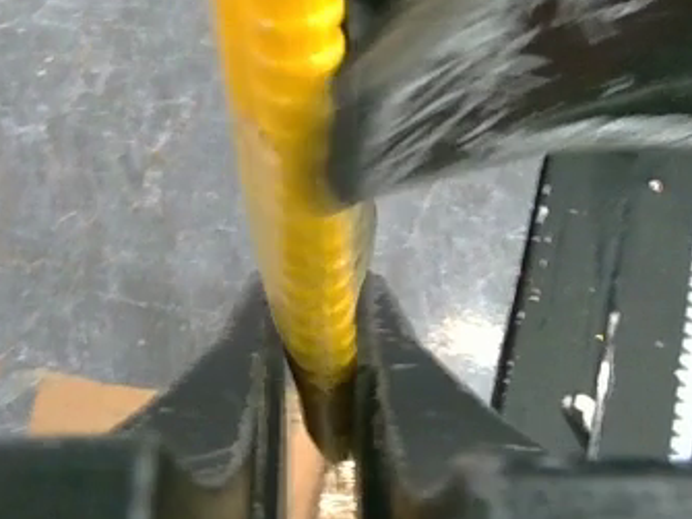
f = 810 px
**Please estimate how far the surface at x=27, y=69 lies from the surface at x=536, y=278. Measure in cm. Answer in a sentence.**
The Euclidean distance from the surface at x=27, y=69 to the surface at x=536, y=278 measures 36.6 centimeters.

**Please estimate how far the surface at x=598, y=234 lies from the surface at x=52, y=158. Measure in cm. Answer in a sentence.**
The Euclidean distance from the surface at x=598, y=234 to the surface at x=52, y=158 measures 36.7 centimeters.

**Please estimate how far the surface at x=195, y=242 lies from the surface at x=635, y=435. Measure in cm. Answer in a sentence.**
The Euclidean distance from the surface at x=195, y=242 to the surface at x=635, y=435 measures 30.7 centimeters.

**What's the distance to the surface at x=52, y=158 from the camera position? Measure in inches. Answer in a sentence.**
The z-distance from the camera to the surface at x=52, y=158 is 20.3 inches.

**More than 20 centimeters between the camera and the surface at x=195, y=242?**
yes

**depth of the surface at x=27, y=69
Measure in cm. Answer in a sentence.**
The surface at x=27, y=69 has a depth from the camera of 52.5 centimeters.

